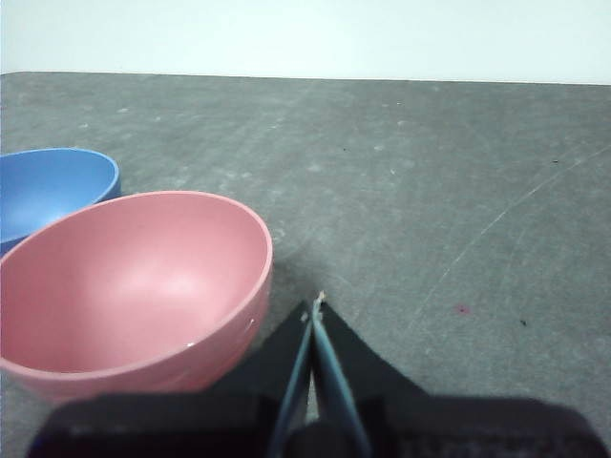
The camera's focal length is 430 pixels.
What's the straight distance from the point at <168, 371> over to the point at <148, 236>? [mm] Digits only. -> 140
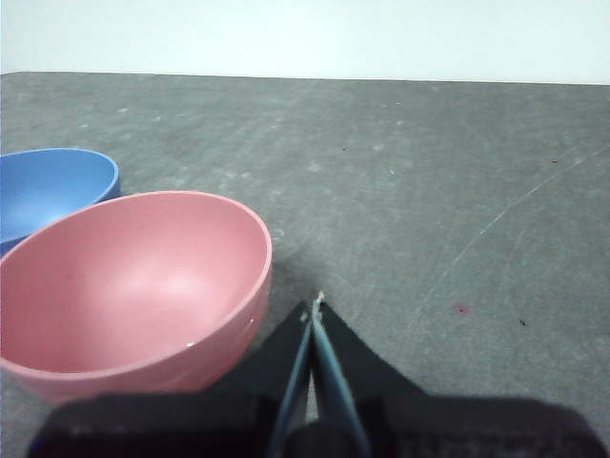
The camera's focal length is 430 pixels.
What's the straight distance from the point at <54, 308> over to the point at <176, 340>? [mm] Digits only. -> 68
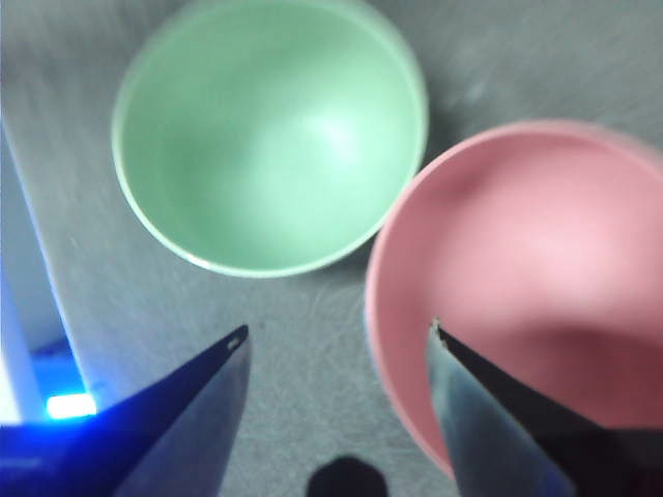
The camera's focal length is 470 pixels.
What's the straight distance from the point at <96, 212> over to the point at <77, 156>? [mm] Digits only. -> 41
